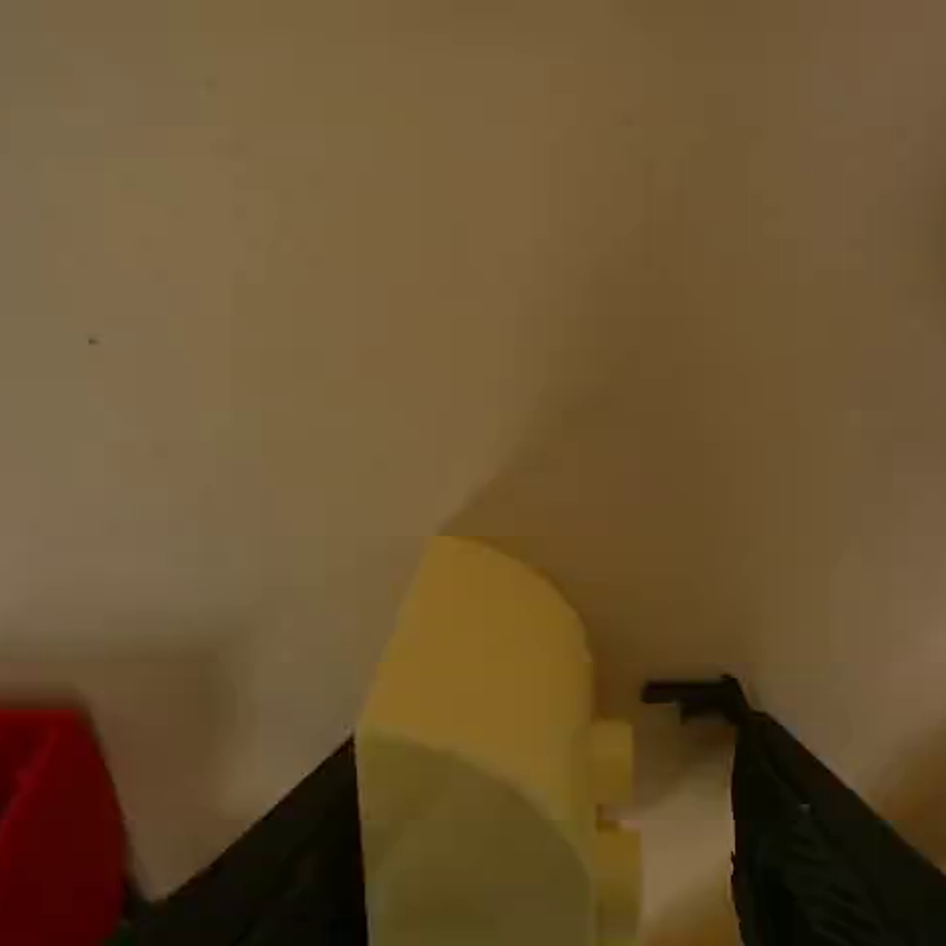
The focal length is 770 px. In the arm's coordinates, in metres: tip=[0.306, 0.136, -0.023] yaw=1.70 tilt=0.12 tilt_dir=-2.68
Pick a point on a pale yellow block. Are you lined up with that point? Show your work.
Pale yellow block: at (477, 740)
Going straight down, the gripper lands at: (567, 745)
Error right in the picture ≈ -0.006 m
Error up in the picture ≈ 0.025 m
Picture right, in the arm's axes = (cos(yaw), sin(yaw)) = (cos(1.70), sin(1.70)) = (-0.129, 0.992)
Picture up, in the arm's axes = (-sin(yaw), cos(yaw)) = (-0.992, -0.129)
Move = error right · picture right + error up · picture up = -0.006 · (-0.129, 0.992) + 0.025 · (-0.992, -0.129) = (-0.024, -0.009) m
Target = tip + move = (0.306, 0.136) + (-0.024, -0.009) = (0.282, 0.127) m
Length of the move = √((-0.024)² + (-0.009)²) = 0.026 m
Lined up (within 0.02 m)? 0.026 ≥ 0.02, so no
